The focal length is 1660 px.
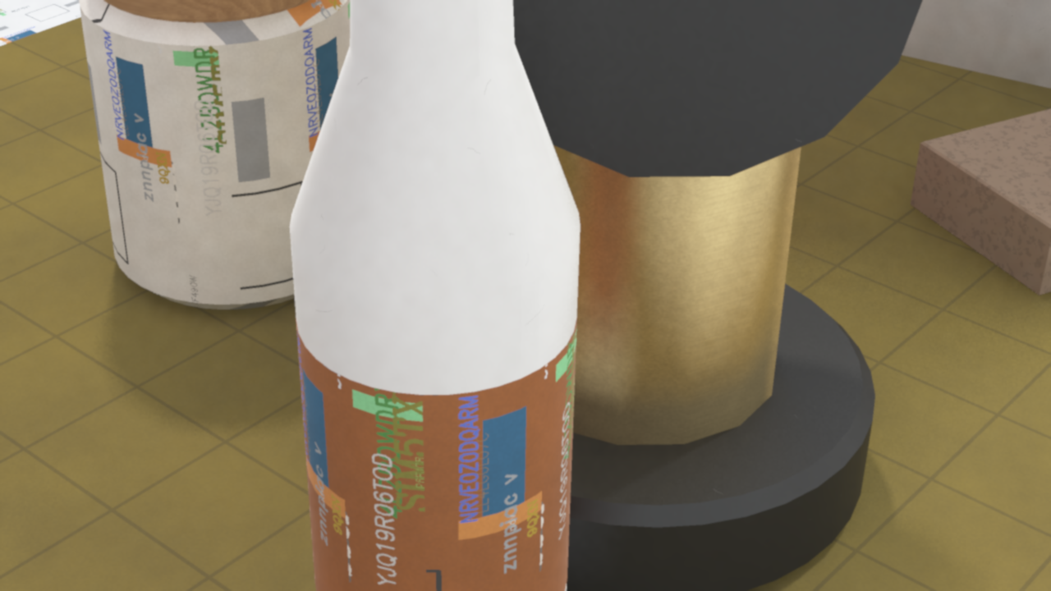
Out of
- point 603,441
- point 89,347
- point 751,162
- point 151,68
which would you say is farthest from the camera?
point 89,347

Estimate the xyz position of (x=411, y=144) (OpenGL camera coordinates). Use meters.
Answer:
(-0.021, 0.029, -0.313)

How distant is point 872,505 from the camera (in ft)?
1.585

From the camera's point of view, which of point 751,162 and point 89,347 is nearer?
point 751,162

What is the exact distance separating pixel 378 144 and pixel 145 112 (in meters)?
0.228

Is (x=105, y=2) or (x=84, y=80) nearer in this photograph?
(x=105, y=2)

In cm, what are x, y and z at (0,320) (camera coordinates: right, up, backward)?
(-17.6, -0.8, -55.7)

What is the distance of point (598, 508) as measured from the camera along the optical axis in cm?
42.8

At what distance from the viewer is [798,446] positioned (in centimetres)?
44.9

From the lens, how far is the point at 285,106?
52.5cm

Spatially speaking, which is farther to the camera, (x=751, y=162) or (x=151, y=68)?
(x=151, y=68)

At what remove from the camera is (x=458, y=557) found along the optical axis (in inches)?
14.01

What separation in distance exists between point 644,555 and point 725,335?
6.1cm

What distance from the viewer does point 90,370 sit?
53.3cm

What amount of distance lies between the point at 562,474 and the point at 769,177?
3.94 inches

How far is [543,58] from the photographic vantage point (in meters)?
0.367

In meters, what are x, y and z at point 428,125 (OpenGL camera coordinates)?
(-0.018, 0.032, -0.312)

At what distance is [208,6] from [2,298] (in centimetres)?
13.8

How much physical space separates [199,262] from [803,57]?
0.818ft

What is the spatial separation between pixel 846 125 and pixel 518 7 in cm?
35.2

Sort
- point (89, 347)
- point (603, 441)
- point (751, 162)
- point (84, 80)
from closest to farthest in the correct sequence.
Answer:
1. point (751, 162)
2. point (603, 441)
3. point (89, 347)
4. point (84, 80)

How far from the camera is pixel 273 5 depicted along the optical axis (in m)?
0.509

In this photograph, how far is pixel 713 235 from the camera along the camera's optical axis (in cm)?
41.5
